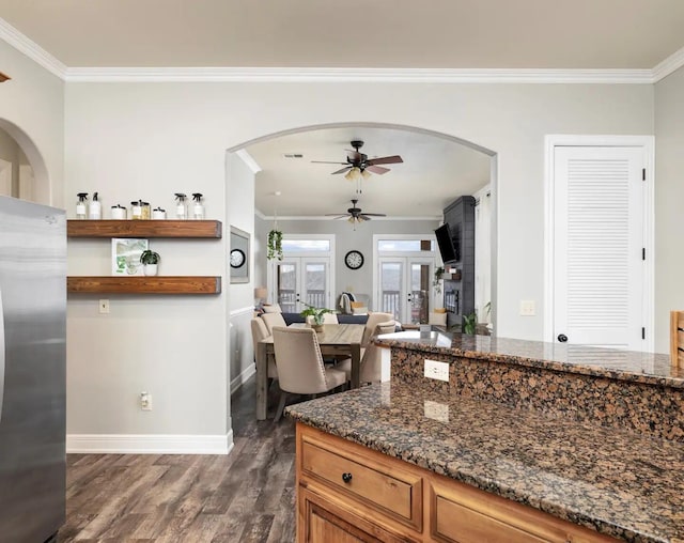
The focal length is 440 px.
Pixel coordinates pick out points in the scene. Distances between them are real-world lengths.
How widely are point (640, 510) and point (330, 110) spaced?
9.65 ft

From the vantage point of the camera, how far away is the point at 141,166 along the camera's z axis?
3.25 metres

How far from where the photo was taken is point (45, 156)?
3055 millimetres

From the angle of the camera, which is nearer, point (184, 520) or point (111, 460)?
point (184, 520)

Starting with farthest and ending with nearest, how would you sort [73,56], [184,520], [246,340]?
[246,340] → [73,56] → [184,520]

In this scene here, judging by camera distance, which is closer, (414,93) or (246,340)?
(414,93)

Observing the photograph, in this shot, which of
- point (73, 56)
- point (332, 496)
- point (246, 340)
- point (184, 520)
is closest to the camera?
point (332, 496)

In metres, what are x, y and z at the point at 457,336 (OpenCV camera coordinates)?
(0.51, 0.29, 1.96)

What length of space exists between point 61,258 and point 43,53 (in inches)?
67.7

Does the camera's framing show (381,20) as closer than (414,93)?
Yes

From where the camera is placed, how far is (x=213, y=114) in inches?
128

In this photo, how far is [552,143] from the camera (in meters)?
3.15

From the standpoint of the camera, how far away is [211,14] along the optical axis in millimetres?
2469

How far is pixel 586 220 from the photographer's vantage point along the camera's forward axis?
316 cm

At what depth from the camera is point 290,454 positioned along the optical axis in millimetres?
3271

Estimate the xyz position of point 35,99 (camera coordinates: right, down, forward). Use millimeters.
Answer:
(-2054, -1151, 2961)

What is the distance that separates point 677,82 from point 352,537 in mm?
3367

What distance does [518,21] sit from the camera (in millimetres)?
2518

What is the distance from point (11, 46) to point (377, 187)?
523 cm

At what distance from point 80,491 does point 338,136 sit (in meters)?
3.66

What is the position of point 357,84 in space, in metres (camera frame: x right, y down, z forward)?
(0.11, -1.35, 3.19)

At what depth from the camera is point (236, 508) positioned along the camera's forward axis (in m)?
2.52

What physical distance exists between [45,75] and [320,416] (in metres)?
3.16
